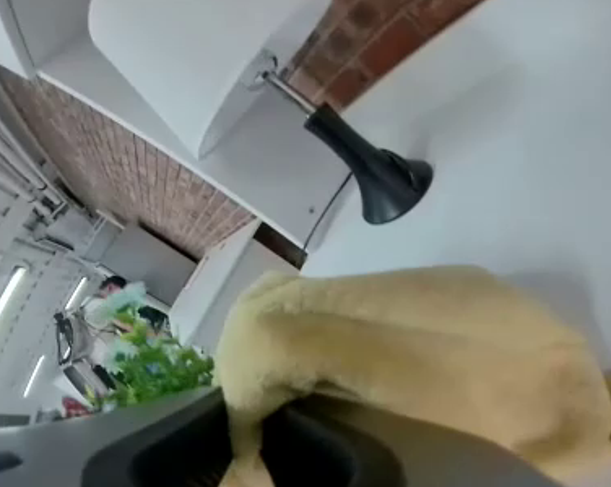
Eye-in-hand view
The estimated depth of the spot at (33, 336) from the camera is 248.5 cm.
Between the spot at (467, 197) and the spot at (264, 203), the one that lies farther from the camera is the spot at (264, 203).
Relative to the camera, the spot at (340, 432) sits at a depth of 6.1 cm.
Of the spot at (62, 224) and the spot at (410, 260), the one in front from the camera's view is the spot at (410, 260).
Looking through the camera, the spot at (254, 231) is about 94.0 cm away.
